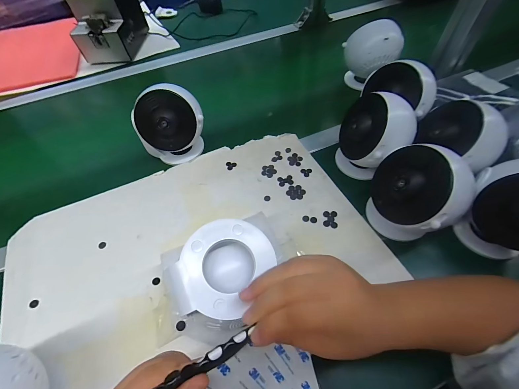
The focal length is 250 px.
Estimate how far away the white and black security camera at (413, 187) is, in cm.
32.2
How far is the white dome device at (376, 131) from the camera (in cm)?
38.9
